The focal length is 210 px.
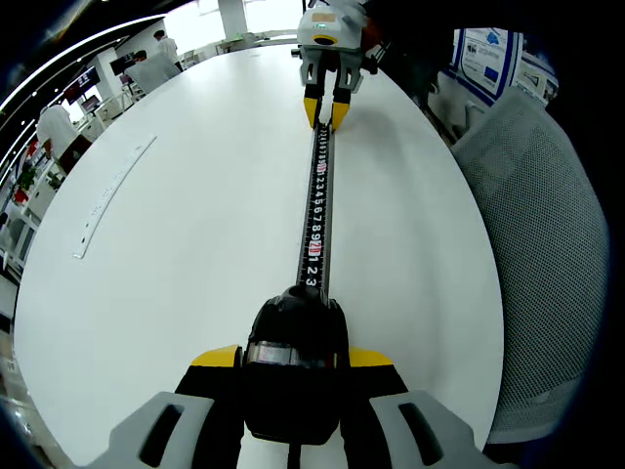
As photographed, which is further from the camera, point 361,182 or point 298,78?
point 298,78

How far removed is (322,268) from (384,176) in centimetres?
13.9

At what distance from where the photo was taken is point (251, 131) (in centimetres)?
28.1

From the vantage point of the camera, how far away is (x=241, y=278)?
173 millimetres

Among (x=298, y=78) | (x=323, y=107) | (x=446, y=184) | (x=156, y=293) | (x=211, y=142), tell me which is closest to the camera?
(x=156, y=293)

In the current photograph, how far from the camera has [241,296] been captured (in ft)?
0.55

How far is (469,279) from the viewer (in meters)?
0.16

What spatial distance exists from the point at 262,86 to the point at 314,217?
1.425 feet

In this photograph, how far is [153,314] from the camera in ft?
0.52

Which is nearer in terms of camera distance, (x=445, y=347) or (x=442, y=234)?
(x=445, y=347)

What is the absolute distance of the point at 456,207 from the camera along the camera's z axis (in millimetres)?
199

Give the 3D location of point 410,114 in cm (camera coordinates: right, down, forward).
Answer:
(21.1, -25.8, 30.5)

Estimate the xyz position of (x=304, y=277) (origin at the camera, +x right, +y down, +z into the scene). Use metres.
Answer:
(0.001, 0.025, 0.168)

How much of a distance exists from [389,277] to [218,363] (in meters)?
0.15

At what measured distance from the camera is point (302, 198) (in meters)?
0.21

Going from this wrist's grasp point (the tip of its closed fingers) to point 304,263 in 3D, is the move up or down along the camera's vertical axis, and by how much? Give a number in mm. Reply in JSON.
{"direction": "up", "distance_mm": 44}

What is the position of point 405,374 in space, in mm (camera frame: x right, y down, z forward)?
(82, 103, 128)

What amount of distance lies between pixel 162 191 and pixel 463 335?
39.4cm

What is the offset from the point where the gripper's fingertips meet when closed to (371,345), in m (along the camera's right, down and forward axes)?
(0.050, 0.019, 0.027)

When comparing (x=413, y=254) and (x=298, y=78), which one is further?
(x=298, y=78)

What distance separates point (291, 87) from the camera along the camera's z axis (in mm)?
374

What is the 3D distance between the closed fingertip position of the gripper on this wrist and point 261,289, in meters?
0.07

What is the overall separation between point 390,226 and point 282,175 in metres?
0.13

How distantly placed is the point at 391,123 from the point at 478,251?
0.805 ft

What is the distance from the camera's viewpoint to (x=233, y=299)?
0.17 meters

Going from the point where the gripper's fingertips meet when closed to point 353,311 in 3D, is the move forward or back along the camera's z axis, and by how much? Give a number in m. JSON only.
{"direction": "forward", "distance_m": 0.041}

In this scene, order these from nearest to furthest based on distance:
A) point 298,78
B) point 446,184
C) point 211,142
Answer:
point 446,184 → point 211,142 → point 298,78
